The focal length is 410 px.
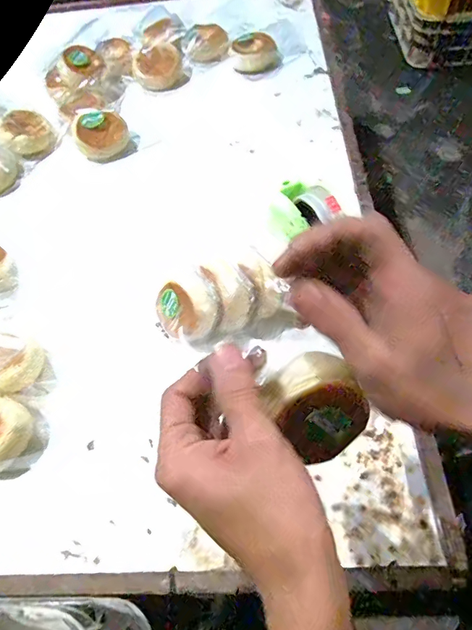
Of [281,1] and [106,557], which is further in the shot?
[281,1]

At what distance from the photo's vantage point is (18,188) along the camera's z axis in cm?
71.5

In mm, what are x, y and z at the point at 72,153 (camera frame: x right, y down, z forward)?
(-300, -296, 755)

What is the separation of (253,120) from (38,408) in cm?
61.1

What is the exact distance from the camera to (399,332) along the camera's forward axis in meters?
0.21

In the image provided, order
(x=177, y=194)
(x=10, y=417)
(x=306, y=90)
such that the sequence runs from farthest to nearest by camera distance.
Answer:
(x=306, y=90) → (x=177, y=194) → (x=10, y=417)

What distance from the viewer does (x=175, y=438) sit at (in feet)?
0.68

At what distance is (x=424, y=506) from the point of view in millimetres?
418

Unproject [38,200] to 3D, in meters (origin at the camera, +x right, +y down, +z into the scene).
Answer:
(-0.341, -0.198, 0.709)

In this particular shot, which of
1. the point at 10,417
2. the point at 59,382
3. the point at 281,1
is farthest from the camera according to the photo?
the point at 281,1

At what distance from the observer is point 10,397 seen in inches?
18.34

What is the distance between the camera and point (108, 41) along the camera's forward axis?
2.881ft

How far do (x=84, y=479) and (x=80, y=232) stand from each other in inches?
15.29

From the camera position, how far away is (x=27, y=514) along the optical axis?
43.5 centimetres

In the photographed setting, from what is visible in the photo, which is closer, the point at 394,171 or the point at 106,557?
the point at 106,557

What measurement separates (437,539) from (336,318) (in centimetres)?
31.8

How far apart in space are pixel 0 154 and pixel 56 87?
19.7 centimetres

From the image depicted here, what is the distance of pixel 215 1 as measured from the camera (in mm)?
988

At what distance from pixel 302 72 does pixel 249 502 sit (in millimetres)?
882

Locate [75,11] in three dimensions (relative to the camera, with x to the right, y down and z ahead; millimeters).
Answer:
(-392, -742, 1002)

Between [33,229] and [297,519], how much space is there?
0.64m

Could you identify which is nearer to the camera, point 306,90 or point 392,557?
point 392,557

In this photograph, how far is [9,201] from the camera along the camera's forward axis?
697 mm
